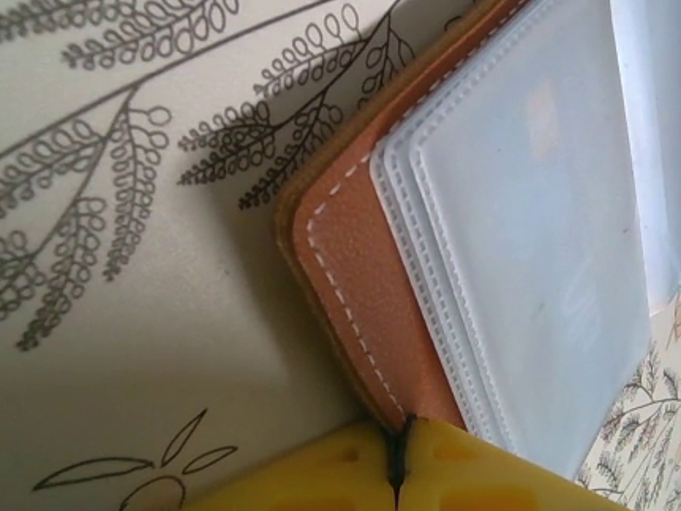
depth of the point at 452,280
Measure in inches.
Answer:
3.2 in
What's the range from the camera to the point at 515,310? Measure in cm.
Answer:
9.5 cm
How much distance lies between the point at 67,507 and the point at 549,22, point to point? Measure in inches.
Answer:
3.3 in
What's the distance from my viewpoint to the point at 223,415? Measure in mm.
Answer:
75 mm
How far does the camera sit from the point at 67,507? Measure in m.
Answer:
0.064 m
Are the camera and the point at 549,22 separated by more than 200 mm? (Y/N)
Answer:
N
